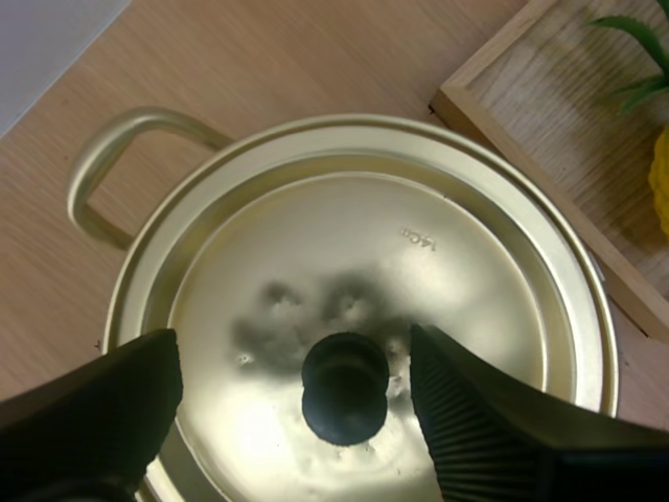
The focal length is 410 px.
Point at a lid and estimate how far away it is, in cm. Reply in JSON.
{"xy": [366, 225], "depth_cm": 13.8}
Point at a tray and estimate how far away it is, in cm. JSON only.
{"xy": [528, 96], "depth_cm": 19.5}
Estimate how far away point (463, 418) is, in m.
0.08
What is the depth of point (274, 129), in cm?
13.6
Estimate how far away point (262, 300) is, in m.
0.14
